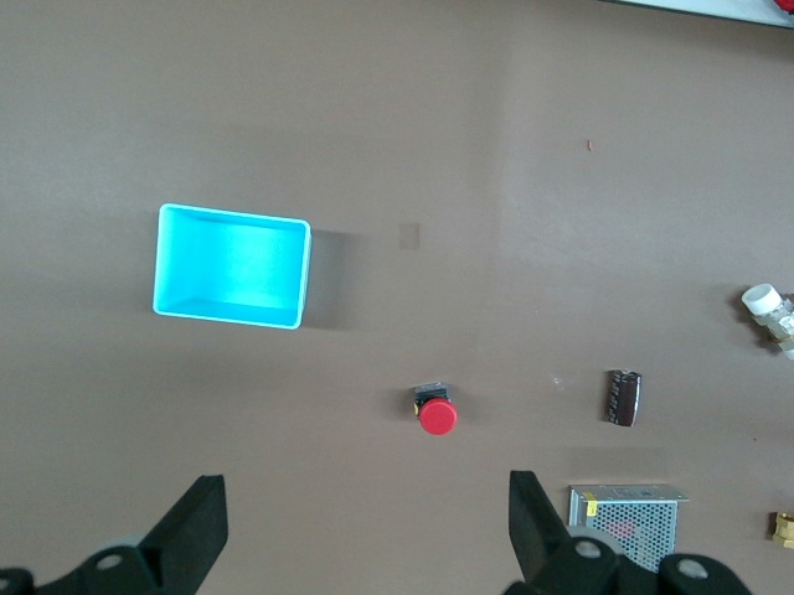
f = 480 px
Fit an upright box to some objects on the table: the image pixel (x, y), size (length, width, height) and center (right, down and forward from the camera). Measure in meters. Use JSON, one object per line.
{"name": "blue plastic bin", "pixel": [212, 264], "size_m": [0.139, 0.112, 0.062], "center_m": [-0.168, -0.033, 0.509]}
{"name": "clear bottle white cap", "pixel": [763, 299], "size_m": [0.034, 0.028, 0.029], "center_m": [0.426, 0.002, 0.559]}
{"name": "black capacitor", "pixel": [624, 393], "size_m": [0.064, 0.028, 0.023], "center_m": [0.269, 0.118, 0.567]}

